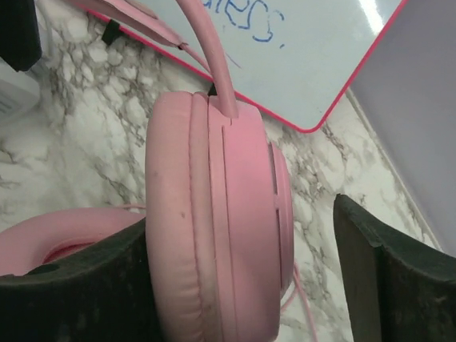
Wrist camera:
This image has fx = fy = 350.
the pink headphones offset left or right of the fingertips: 1.0cm to the left
sideways offset of the whiteboard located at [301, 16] from fingertips: 3.8cm to the right
